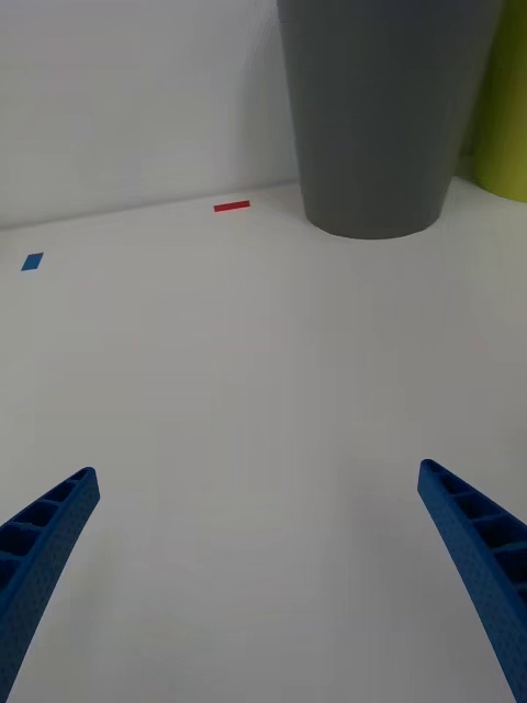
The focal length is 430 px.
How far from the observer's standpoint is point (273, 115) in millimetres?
518

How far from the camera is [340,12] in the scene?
1.029ft

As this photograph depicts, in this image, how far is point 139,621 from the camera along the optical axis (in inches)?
7.74

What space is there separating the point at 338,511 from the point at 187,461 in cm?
9.7

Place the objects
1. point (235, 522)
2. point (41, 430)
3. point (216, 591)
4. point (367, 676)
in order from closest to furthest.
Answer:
point (367, 676)
point (216, 591)
point (235, 522)
point (41, 430)

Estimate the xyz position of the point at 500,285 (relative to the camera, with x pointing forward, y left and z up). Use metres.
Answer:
(0.373, -0.207, 0.060)

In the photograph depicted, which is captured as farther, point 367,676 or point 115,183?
point 115,183

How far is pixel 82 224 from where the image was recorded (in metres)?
0.551

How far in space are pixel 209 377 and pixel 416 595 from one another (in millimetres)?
195

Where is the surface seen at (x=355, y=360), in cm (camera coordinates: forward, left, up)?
(32.5, -7.0, -0.5)

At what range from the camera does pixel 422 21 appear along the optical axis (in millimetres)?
309

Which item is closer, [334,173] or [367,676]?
[367,676]

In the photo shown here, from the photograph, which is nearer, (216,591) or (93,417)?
(216,591)

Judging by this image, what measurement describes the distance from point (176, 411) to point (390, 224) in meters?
0.290

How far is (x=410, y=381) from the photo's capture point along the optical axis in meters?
0.304

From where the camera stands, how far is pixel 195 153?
53.3cm

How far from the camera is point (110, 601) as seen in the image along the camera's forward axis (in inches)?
8.06

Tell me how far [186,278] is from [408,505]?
0.982 feet

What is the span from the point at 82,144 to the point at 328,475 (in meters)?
0.480

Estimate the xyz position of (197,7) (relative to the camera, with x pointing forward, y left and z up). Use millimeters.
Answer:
(439, 67, 356)

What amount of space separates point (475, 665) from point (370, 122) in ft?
1.242

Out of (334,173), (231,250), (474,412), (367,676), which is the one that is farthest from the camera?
(231,250)

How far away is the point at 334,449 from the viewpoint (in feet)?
0.871
